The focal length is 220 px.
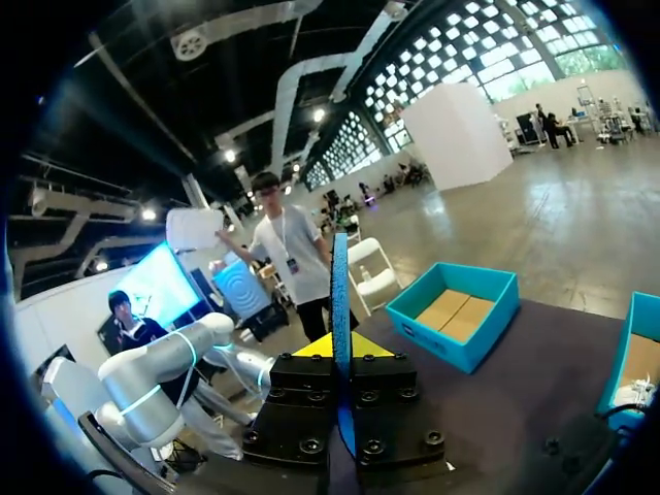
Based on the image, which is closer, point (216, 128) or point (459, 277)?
point (459, 277)

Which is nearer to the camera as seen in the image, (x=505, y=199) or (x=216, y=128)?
(x=505, y=199)

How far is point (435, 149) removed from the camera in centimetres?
515.2

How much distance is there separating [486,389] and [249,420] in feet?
7.19

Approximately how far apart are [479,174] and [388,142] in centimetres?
349.5

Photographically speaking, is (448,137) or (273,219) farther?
(448,137)

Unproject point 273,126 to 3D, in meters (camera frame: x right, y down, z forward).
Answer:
(-2.258, -4.066, 5.826)

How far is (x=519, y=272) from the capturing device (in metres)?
1.59

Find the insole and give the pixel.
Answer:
(339, 290)

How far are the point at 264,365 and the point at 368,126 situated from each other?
801.9 cm

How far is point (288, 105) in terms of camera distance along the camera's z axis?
17.283ft

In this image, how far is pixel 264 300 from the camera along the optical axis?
318.8 cm

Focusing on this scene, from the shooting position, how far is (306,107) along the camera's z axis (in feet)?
19.39

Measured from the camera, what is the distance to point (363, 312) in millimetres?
2530

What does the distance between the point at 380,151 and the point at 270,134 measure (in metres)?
3.88

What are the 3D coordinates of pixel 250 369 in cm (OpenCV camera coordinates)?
(-27.9, 34.4, 53.3)

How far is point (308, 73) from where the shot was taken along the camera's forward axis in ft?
14.49

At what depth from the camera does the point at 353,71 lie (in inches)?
197.46
